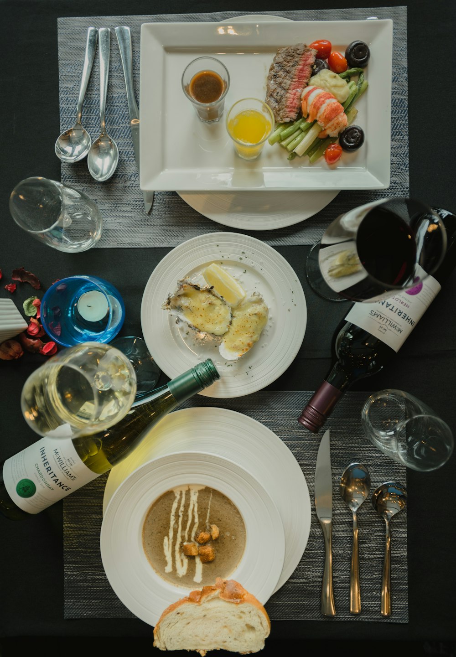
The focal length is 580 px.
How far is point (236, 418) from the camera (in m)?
0.70
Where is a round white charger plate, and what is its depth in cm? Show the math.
Pixel: (259, 201)
Endpoints: (257, 13), (259, 229)
Span in the image = √((259 − 257)² + (229 − 13)²) = 216 px
True span ≈ 27.1 cm
Depth = focal length × true span / span in the image = 580 × 27.1 / 216 = 72.8 cm
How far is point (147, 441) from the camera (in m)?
0.71
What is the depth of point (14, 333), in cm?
73.0
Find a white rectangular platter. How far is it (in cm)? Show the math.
Pixel: (247, 70)
Endpoints: (139, 106), (390, 106)
Span in the image = 390 − 139 = 251 px
True span ≈ 31.4 cm
Depth = focal length × true span / span in the image = 580 × 31.4 / 251 = 72.6 cm
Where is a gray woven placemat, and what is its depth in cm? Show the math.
Pixel: (169, 204)
Endpoints: (56, 135), (405, 125)
Span in the image = √((405 − 56)² + (135 − 125)²) = 349 px
True span ≈ 45.1 cm
Depth = focal length × true span / span in the image = 580 × 45.1 / 349 = 75.0 cm
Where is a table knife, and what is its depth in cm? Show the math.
Pixel: (131, 100)
Endpoints: (121, 27), (147, 212)
Span in the image = √((147 − 121)² + (212 − 27)²) = 187 px
True span ≈ 23.9 cm
Depth = focal length × true span / span in the image = 580 × 23.9 / 187 = 74.1 cm
